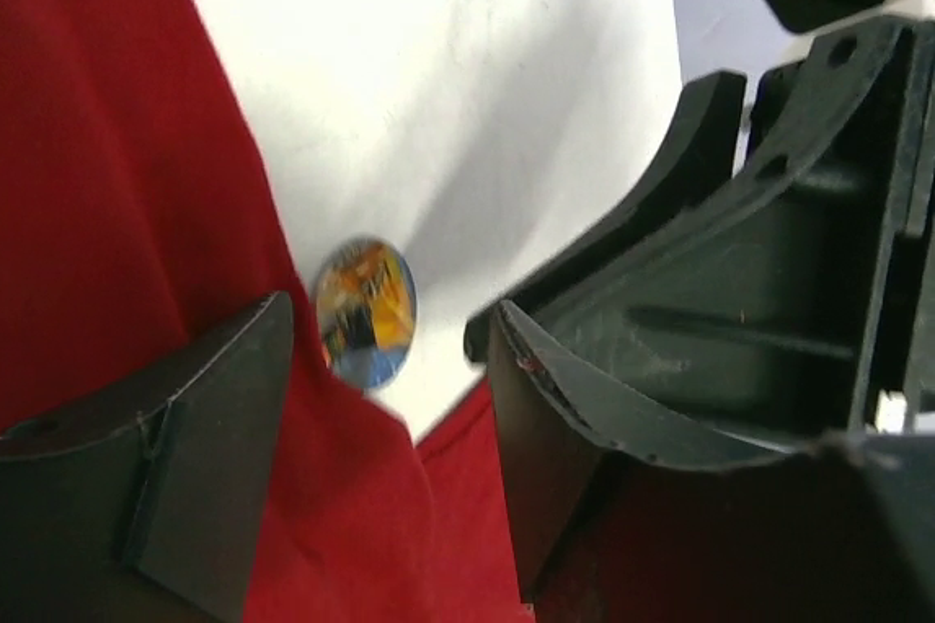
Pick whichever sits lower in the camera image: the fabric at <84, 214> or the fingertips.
the fingertips

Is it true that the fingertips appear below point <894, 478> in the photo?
no

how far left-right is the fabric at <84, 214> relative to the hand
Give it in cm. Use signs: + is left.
5.3

